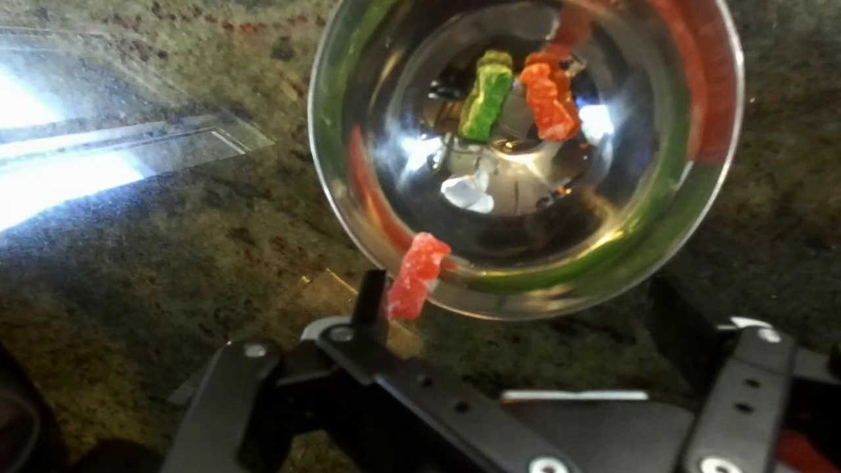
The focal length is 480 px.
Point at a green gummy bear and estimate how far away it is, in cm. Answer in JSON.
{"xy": [487, 98], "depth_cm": 18.3}
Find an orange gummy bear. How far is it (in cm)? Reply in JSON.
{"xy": [552, 102], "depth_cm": 17.9}
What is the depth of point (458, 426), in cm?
7.9
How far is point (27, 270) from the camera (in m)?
0.293
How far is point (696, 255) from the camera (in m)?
0.197
